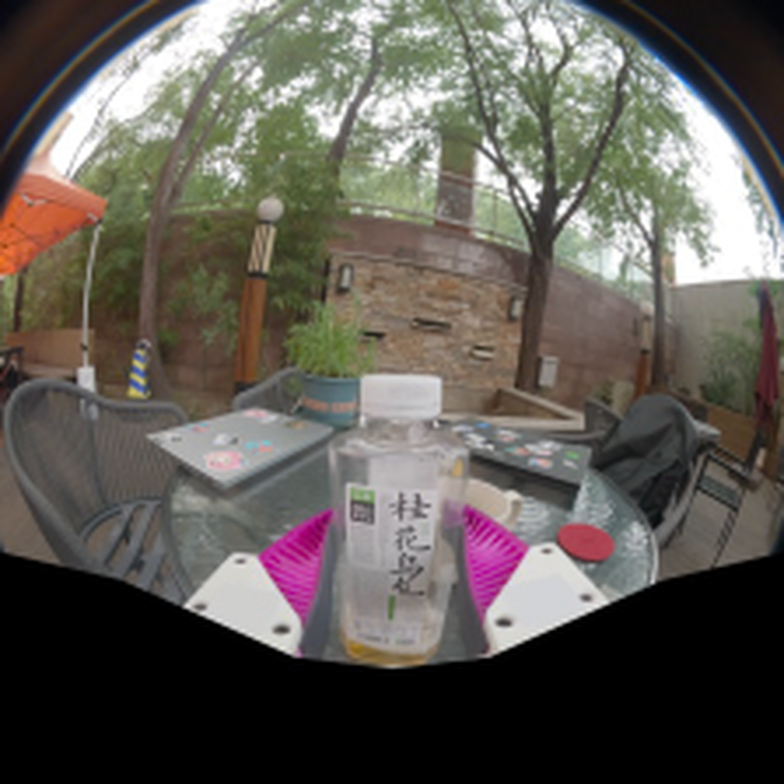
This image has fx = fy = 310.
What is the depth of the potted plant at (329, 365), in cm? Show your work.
Real span ≈ 17.2 cm
Endpoints: (295, 365), (372, 365)
Span in pixels = 372 − 295 = 77 px
Distance from the camera = focal length × real span / span in pixels = 310 × 17.2 / 77 = 69.2 cm
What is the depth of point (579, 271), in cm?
346.7
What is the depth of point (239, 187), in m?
1.911
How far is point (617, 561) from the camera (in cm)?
25.3
